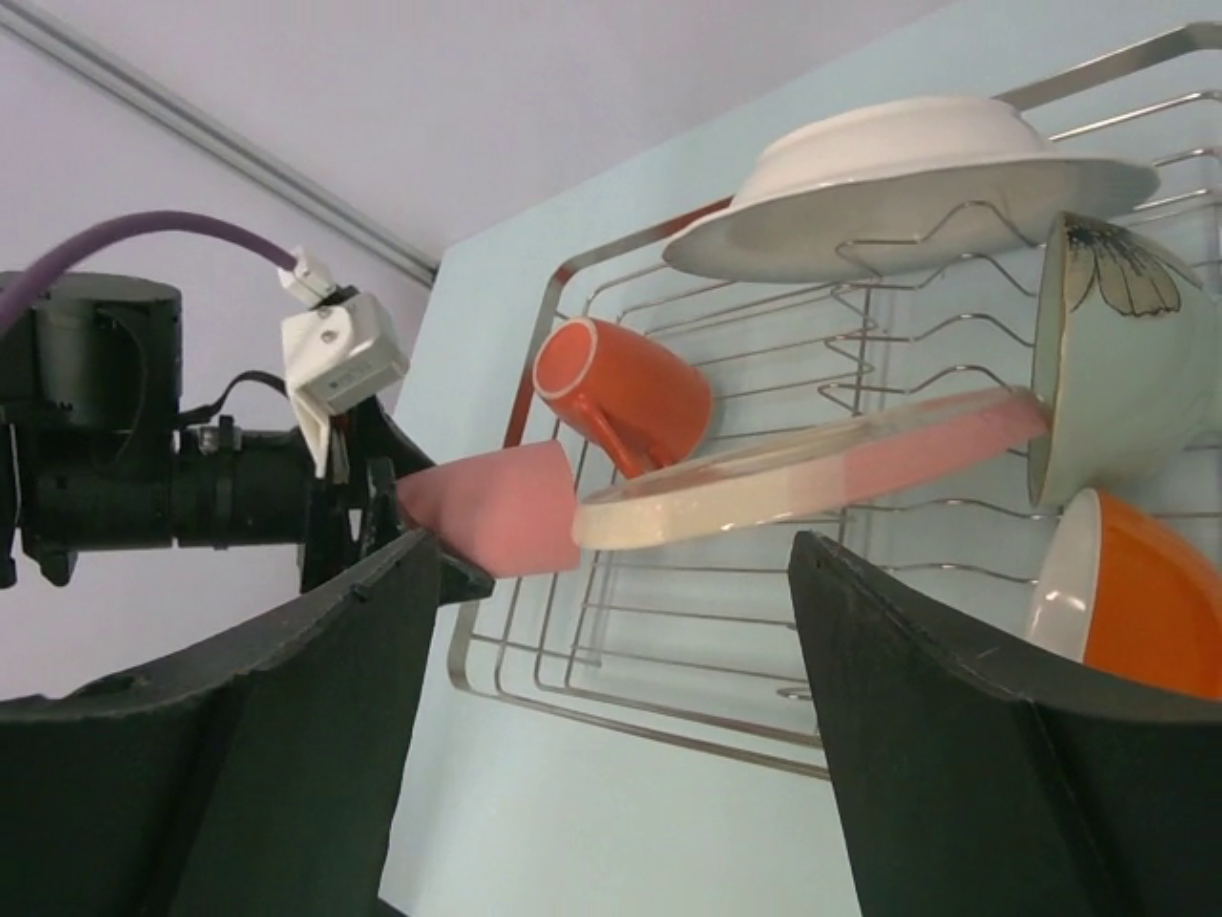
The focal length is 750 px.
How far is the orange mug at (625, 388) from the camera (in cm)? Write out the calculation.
True size ≈ 7.9 cm
Edges: (582, 437), (664, 346)
Size in the image = √((664 − 582)² + (437 − 346)²) = 122 px
Distance from the camera = focal length × true size ÷ size in the image = 750 × 7.9 ÷ 122 = 48.6 cm
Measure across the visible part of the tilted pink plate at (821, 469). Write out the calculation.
True size ≈ 18.0 cm
Edges: (576, 538), (1041, 407)
Size in the image = √((1041 − 576)² + (538 − 407)²) = 483 px
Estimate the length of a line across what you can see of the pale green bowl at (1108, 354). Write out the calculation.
True size ≈ 9.3 cm
Edges: (1120, 480), (1135, 234)
Size in the image = √((1135 − 1120)² + (480 − 234)²) = 246 px
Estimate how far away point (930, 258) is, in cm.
39.2
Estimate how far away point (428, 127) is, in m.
0.721
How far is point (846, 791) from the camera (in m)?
0.115
